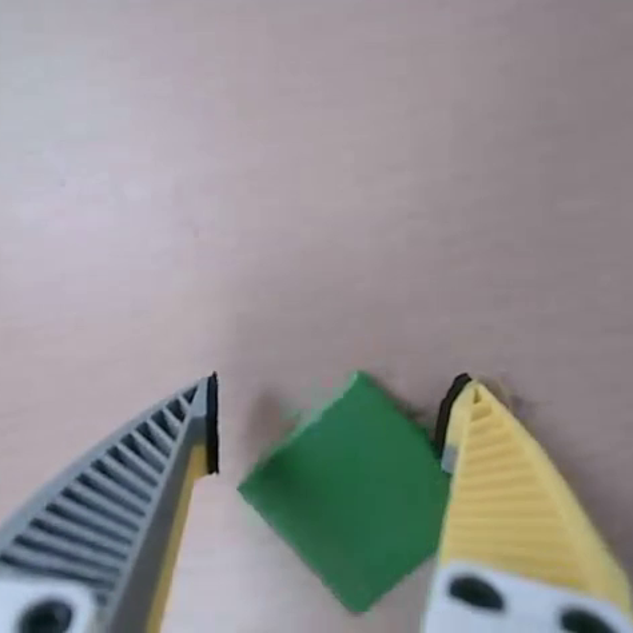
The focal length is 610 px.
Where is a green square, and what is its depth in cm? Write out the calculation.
Pixel: (351, 506)
Edges: (302, 427), (423, 561)
Span in pixels = sqrt((423 - 302)^2 + (561 - 427)^2) = 181 px
Real span: about 3.8 cm
Distance = focal length * real span / span in pixels = 610 * 3.8 / 181 = 12.8 cm
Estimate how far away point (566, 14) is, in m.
0.135
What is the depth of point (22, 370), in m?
0.158
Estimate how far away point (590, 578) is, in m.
0.078
